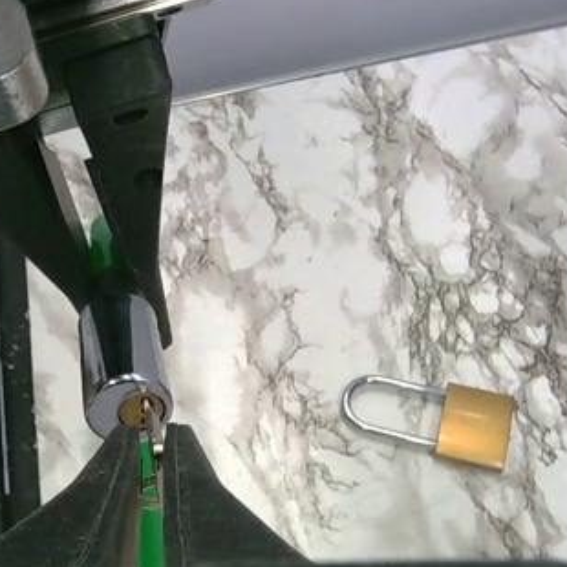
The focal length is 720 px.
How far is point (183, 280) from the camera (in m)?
0.60
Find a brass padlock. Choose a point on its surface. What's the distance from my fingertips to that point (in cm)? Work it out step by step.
Where the fingertips would meet: pixel (152, 441), depth ≈ 14.9 cm
Brass padlock: pixel (476, 416), depth ≈ 49.4 cm
Ahead = object depth - fingertip depth = 49.4 - 14.9 = 34.5 cm
Right of the fingertips ≈ 20.9 cm
Down from the fingertips ≈ 2.9 cm
Distance = √(ahead² + right² + down²) = √(34.5² + 20.9² + 2.9²) = 40.4 cm
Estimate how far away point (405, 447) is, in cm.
50.6
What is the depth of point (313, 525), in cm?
48.5
